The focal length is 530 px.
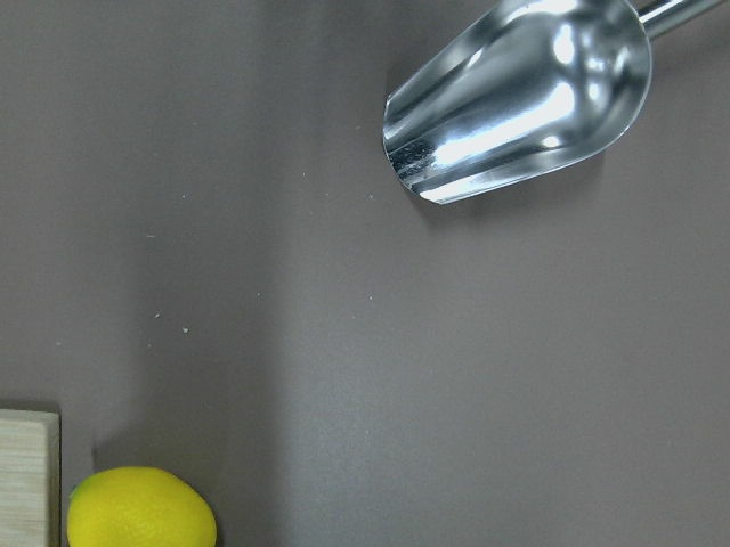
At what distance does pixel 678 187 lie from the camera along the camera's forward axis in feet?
1.092

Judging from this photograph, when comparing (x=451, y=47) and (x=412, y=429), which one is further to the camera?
(x=412, y=429)

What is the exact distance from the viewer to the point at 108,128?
12.69 inches

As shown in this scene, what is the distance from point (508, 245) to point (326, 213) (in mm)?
116

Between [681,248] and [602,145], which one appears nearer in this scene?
[602,145]

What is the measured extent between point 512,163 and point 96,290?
10.48 inches

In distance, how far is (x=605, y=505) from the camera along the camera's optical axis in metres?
0.352

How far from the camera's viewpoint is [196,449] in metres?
0.342

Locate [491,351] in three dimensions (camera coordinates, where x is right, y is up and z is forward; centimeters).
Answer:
(8.0, -5.2, 34.0)

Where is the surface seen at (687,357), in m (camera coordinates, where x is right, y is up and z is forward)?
(0.209, -0.056, 0.343)

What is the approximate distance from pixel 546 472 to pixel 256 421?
19.4 cm

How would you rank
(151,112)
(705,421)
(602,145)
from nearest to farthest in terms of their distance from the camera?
(602,145), (151,112), (705,421)

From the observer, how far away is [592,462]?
1.144 ft

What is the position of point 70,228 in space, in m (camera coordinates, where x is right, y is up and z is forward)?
(-0.184, 0.027, 0.328)

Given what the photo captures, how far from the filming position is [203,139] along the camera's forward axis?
1.063 ft

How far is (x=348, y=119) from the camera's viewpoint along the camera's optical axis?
325mm

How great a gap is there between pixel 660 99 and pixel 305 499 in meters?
0.342

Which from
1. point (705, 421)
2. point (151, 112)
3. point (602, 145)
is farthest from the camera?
point (705, 421)

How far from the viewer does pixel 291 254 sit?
0.332 meters

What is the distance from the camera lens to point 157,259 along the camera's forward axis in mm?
330

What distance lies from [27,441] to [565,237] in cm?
35.8

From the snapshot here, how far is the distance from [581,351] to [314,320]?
0.173 m
